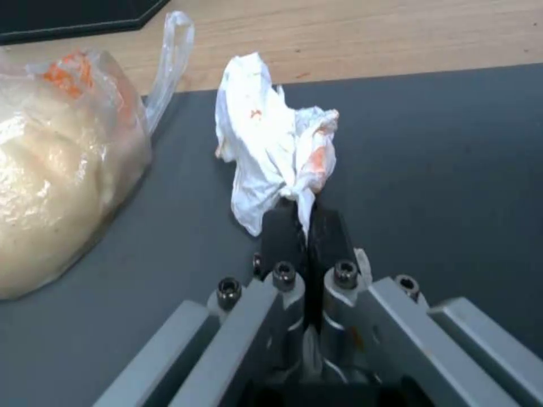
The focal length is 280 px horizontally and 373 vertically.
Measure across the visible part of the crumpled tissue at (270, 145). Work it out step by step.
Physical span ≈ 6.0 cm
Opposite edges: (217, 142), (335, 150)
Apparent span = √((335 - 217)² + (150 - 142)²) = 118 px
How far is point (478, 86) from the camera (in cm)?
17.3
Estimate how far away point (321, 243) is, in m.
0.102
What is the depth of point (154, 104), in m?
0.178
